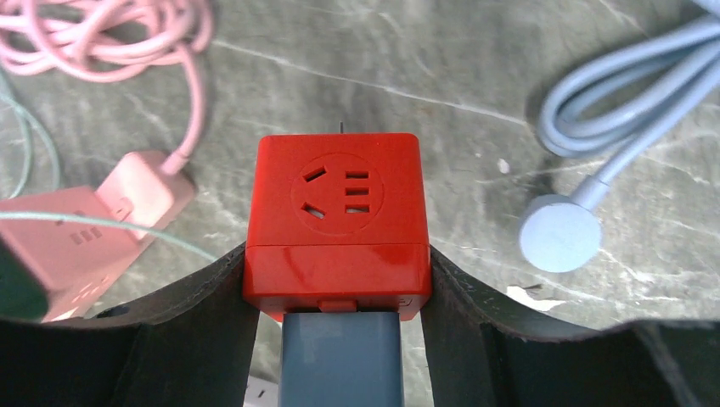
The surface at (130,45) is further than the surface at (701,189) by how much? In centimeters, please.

3.6 centimeters

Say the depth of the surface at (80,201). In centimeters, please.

23.4 centimeters

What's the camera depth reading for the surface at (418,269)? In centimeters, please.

11.2 centimeters

